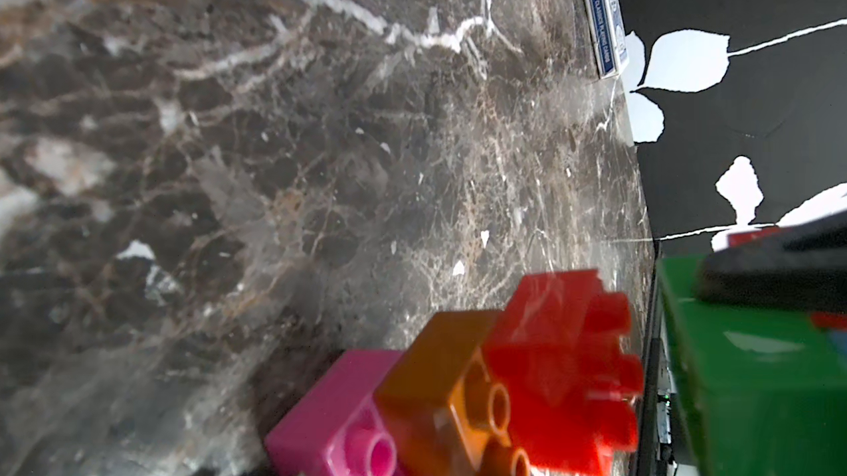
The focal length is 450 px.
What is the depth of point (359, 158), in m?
0.13
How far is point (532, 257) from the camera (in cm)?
23.8
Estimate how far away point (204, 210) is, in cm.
9.0
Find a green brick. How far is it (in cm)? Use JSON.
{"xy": [786, 419], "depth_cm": 6.2}
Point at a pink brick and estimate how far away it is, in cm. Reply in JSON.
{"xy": [329, 441], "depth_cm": 8.6}
